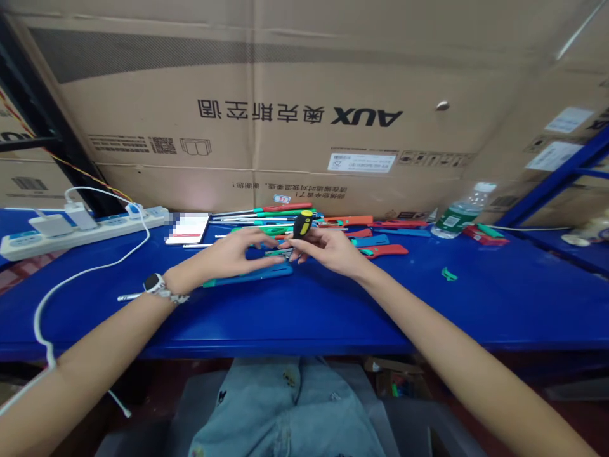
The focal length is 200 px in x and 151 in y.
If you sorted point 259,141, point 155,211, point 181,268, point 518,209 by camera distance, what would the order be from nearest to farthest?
point 181,268 < point 259,141 < point 155,211 < point 518,209

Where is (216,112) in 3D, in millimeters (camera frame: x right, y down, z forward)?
(-166, -286, 364)

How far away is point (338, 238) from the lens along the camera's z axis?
0.305 meters

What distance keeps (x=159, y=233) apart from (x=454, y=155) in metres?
0.723

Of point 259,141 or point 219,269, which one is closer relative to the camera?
point 219,269

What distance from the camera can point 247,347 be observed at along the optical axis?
39.1cm

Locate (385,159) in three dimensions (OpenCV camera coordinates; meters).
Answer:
(0.177, -0.204, 0.478)

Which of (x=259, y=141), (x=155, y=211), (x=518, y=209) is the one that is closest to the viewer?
(x=259, y=141)

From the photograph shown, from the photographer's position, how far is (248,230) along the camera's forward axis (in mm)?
326

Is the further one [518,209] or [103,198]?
[518,209]

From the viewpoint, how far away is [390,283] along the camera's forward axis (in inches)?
11.14

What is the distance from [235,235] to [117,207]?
1.384ft

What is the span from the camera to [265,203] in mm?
532

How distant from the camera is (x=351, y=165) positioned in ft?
1.577

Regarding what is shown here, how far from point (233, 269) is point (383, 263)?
0.365 metres

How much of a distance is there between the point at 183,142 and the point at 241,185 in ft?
0.535

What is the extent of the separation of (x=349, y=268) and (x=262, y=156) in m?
0.356

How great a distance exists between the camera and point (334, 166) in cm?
47.5

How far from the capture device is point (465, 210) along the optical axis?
54.0cm

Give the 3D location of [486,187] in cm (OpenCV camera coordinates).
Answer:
(39.0, -11.9, 49.4)

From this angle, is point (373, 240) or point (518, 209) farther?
point (518, 209)

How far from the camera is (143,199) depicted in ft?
1.579

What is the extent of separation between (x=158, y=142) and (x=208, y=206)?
0.208 meters
